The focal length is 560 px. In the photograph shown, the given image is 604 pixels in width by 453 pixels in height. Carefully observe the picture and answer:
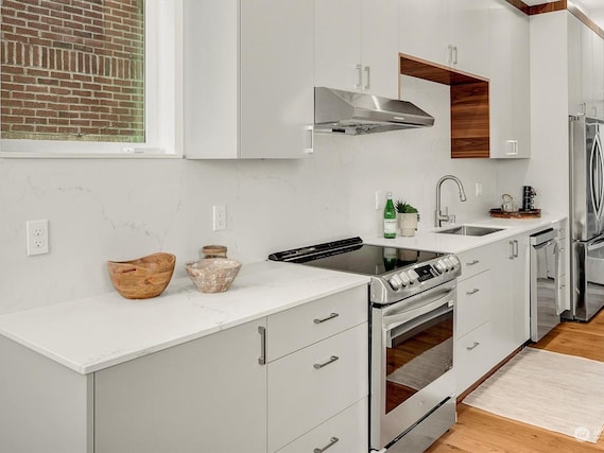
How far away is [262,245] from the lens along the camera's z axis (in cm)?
267

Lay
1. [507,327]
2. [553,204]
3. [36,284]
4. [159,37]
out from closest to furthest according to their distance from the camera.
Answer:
[36,284], [159,37], [507,327], [553,204]

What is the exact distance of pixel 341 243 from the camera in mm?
3082

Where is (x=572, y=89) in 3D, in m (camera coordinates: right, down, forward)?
(2.31, -1.17, 4.69)

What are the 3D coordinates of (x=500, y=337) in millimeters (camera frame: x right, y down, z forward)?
(1284, 721, 3569)

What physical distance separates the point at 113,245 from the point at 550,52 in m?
4.14

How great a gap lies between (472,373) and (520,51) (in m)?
2.82

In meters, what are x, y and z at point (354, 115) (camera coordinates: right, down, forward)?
(0.23, -0.49, 2.42)

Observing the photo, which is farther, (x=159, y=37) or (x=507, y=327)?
(x=507, y=327)

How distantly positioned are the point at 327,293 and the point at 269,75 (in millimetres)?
903

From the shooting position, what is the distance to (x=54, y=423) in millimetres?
1484

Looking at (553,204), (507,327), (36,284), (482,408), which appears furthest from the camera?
(553,204)

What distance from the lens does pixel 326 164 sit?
304 centimetres

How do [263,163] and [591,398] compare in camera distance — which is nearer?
[263,163]

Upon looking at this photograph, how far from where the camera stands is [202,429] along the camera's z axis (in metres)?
1.60

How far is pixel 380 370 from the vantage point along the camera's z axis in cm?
227

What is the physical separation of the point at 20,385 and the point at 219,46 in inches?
54.3

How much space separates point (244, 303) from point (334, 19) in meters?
1.45

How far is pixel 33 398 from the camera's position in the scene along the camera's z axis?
1574mm

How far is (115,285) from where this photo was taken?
1.97 m

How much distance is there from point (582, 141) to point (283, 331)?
3842 millimetres

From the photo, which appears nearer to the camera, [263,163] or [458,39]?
[263,163]

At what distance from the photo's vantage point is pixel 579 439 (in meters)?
2.73
